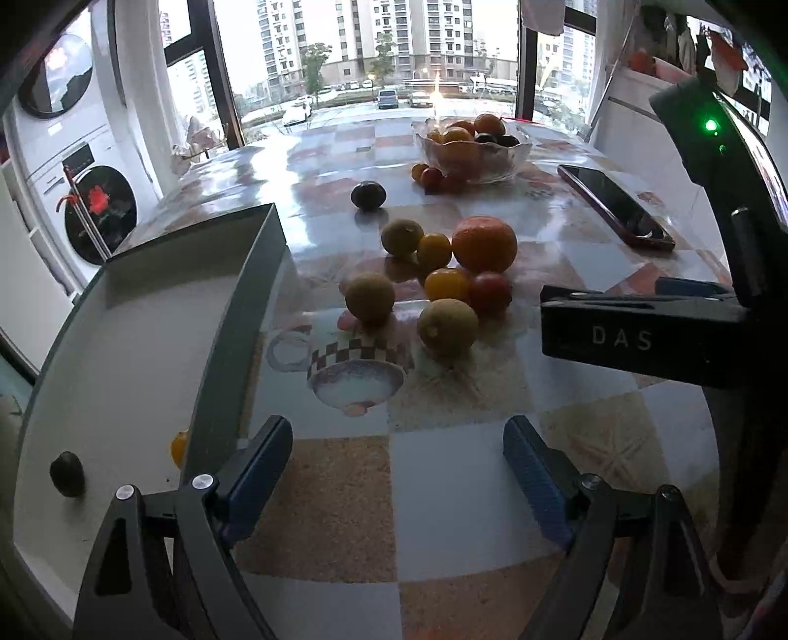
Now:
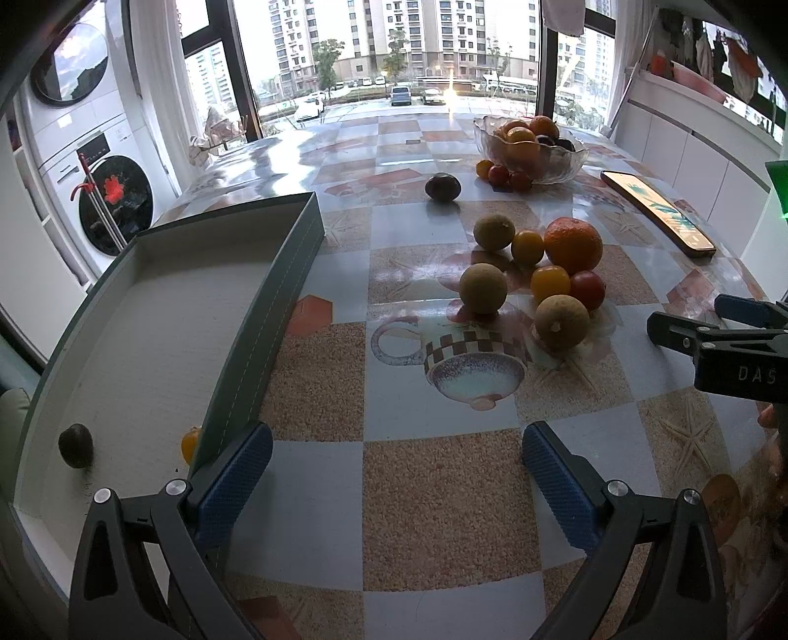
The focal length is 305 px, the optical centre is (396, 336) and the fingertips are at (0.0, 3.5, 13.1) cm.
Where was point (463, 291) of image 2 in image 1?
[348, 299]
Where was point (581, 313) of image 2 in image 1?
[461, 317]
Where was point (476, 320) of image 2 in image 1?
[364, 328]
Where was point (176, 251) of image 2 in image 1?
[145, 273]
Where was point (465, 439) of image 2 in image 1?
[332, 443]
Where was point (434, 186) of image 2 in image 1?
[358, 195]
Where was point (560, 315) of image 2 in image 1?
[437, 319]
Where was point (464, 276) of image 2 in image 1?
[349, 284]
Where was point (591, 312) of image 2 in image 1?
[492, 315]
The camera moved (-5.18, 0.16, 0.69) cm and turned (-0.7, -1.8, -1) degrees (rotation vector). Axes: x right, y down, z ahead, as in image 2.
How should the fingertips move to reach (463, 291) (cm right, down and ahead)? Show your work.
In image 1: (348, 299)
Lens distortion: small
Without the rotation = (348, 299) rotated by (0.7, 1.8, 1) degrees = (358, 295)
Parallax in x = 358 - 463 = -105 px
Pixels from centre = 358 - 396 = -38 px
Depth = (focal length * move right - pixels from centre * move ahead) / parallax = (305 * (-5.18) - (-38) * 0.69) / (-105) = (-1579.9 - (-26.22)) / (-105) = -1553.68 / (-105) = 14.8 cm
Right of the camera = (x - centre x) * depth / focal length = (463 - 396) * 14.8 / 305 = 3.3 cm
Down from the camera = (y - centre y) * depth / focal length = (291 - 336) * 14.8 / 305 = -2.2 cm
From the fingertips = (right, down, depth) - fingertips = (3.3, -2.2, 14.8) - (0.0, 3.5, 13.1) = (3.3, -5.7, 1.7) cm
If I closed now, would that point be between the fingertips? no
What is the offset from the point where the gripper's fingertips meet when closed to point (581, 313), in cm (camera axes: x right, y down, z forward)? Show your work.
In image 1: (461, 317)
Lens distortion: too large to triangulate
Depth by eye ~ 12.2 cm
Right of the camera ~ 8.6 cm
Down from the camera ~ -1.0 cm
From the fingertips = (right, down, depth) - fingertips = (8.6, -1.0, 12.2) - (0.0, 3.5, 13.1) = (8.6, -4.5, -0.9) cm
If I closed now, would that point be between the fingertips? no
